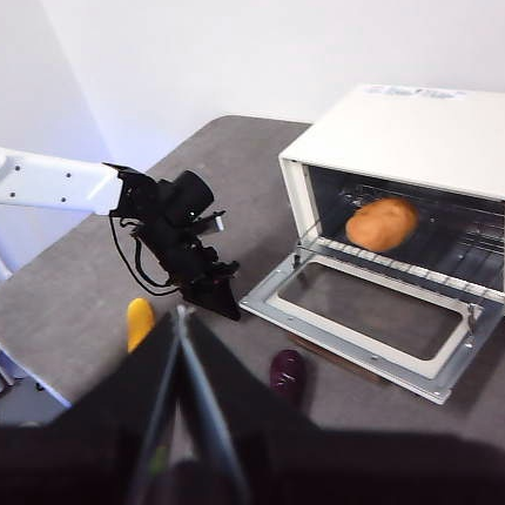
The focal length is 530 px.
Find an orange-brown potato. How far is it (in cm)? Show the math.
Position in the image: (381, 223)
Edges: (347, 240), (416, 210)
Size in pixels = √((416 − 347)² + (240 − 210)²) = 75 px
Physical size ≈ 9.4 cm
Depth = focal length × physical size / size in pixels = 530 × 9.4 / 75 = 66.4 cm
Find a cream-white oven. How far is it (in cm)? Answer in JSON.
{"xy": [433, 135], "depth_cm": 65.3}
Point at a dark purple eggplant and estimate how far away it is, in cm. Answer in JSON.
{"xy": [287, 371], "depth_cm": 65.6}
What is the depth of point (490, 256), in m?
0.642
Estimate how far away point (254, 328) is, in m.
0.777
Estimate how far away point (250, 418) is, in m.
0.081
